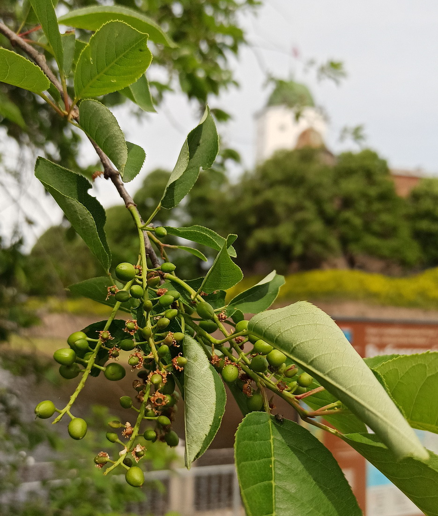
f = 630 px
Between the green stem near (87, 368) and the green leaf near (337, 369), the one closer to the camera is the green leaf.
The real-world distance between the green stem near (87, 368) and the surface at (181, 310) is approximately 4 centimeters.
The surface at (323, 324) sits 20 centimeters from the camera.
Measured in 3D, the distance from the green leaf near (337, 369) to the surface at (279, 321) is 3 centimeters.
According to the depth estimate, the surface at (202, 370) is 22 centimeters from the camera.
